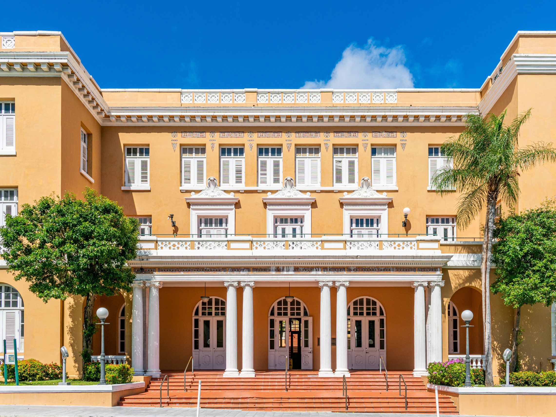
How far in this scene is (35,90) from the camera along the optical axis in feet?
77.2

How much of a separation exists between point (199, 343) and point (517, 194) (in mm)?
15913

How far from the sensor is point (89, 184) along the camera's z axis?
26.9 metres

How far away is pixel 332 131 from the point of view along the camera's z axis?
93.3 feet

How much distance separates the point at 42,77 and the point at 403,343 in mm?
20184

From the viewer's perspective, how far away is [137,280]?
23212 millimetres

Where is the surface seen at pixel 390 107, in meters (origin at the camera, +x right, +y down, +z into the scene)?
(5.66, -5.05, 27.69)

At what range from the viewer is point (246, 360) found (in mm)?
22952

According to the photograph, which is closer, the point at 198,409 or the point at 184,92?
the point at 198,409

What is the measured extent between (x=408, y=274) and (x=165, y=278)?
1020cm

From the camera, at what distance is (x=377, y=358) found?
1044 inches

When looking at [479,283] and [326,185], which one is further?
[326,185]

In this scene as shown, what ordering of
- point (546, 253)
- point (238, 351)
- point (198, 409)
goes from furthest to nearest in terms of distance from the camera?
point (238, 351), point (546, 253), point (198, 409)

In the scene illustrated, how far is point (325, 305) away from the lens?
23.2m

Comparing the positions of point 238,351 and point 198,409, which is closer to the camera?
point 198,409

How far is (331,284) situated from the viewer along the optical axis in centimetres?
2323

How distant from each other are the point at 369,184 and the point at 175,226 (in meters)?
10.1

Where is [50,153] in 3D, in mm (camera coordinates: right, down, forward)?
(-9495, -2307, 23330)

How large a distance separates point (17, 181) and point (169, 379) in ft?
34.1

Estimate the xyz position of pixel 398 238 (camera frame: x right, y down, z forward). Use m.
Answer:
(5.21, 1.29, 23.84)

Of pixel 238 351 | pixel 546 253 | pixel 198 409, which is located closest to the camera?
pixel 198 409

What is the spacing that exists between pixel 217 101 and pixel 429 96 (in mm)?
11004

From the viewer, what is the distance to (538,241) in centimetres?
2129
